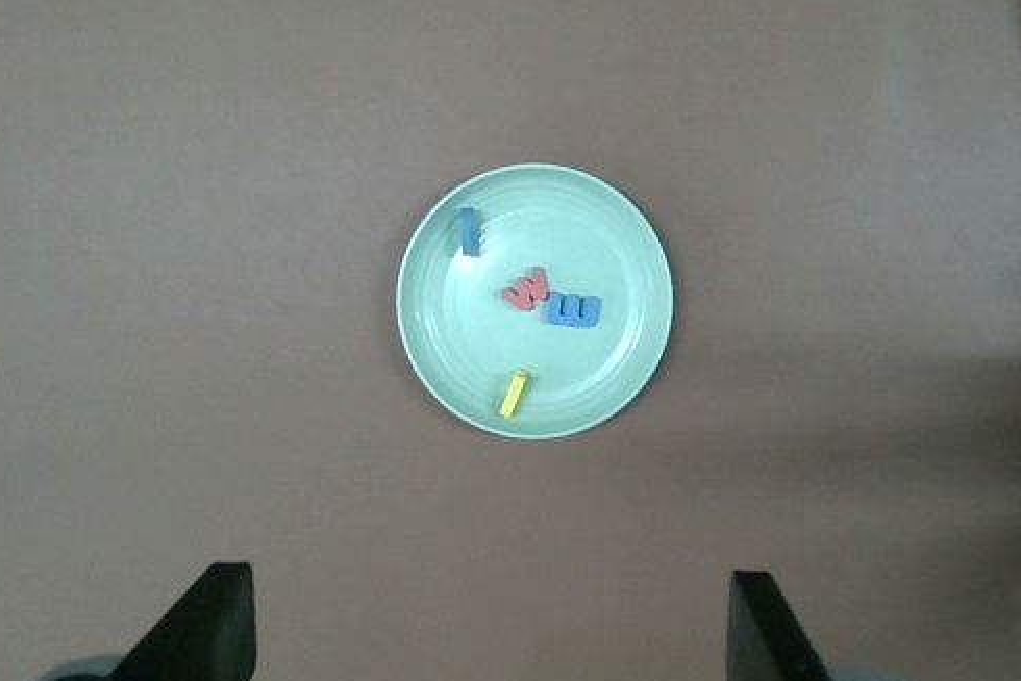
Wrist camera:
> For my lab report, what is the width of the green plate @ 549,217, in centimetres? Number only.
20.0
